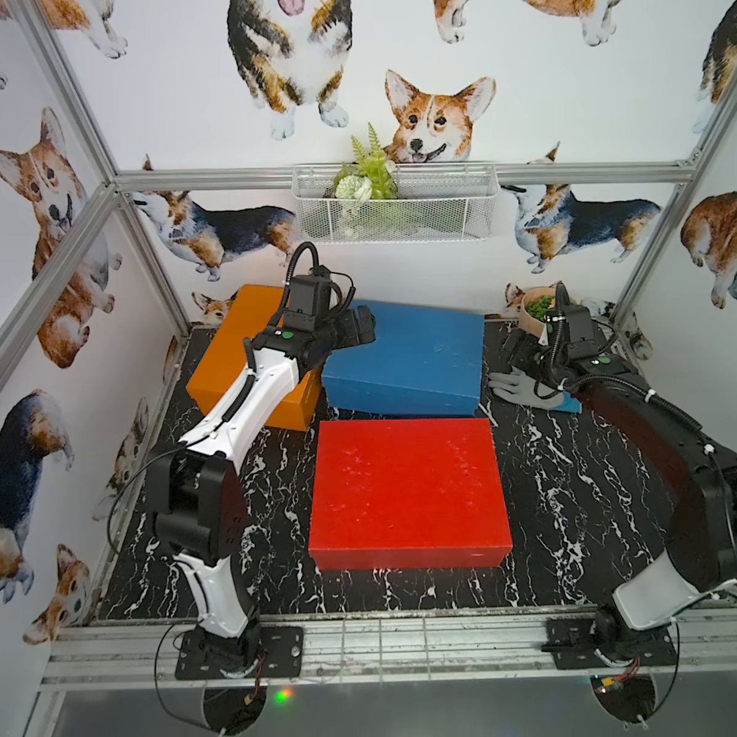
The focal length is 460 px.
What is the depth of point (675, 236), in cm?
103.5
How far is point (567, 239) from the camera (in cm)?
110.2
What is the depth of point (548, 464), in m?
0.97
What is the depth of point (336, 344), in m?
0.78
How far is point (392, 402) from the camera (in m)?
1.00
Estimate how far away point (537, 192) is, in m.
1.01
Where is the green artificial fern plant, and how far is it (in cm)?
(370, 177), 84.0 cm
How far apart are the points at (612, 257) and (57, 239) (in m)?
1.18
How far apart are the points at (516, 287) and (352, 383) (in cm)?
53.0
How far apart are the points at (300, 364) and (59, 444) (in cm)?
47.5
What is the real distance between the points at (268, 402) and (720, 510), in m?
0.50
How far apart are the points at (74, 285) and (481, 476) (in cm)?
81.1
